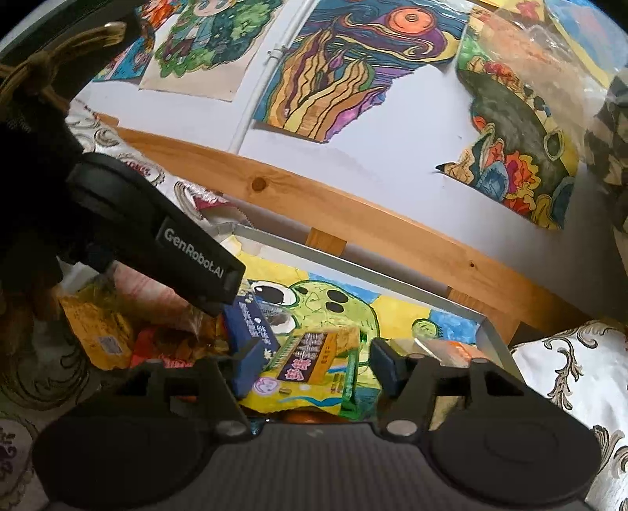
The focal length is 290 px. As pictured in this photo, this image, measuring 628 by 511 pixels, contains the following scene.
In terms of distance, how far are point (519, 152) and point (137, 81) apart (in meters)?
0.729

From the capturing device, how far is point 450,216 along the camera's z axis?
376 mm

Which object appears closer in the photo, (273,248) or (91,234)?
(91,234)

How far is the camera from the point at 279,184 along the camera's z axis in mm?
347

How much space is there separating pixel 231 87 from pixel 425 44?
0.327m

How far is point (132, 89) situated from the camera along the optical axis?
433 mm

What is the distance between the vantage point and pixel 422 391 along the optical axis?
0.236 feet

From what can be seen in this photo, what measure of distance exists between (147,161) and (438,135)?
38.8cm

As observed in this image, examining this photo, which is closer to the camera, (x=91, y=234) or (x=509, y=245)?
(x=91, y=234)

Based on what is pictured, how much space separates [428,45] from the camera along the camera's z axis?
0.332 m

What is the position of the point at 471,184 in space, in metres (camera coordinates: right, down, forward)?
(0.222, -0.128, 0.363)

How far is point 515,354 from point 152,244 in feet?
1.127

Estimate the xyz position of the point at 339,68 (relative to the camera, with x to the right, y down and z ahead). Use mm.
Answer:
(34, -315, 367)

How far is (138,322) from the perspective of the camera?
0.153 m

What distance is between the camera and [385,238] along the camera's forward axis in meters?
0.334

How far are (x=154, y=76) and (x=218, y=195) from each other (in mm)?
376

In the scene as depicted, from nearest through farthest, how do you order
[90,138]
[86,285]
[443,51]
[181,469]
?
[181,469] < [86,285] < [90,138] < [443,51]

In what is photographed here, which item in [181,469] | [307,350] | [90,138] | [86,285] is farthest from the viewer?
[90,138]

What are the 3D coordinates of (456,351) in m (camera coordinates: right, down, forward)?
(0.095, 0.054, 0.179)

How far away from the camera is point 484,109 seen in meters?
0.335

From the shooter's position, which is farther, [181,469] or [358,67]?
[358,67]

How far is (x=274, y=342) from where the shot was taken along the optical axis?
0.198m

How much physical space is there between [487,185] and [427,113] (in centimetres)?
13.7
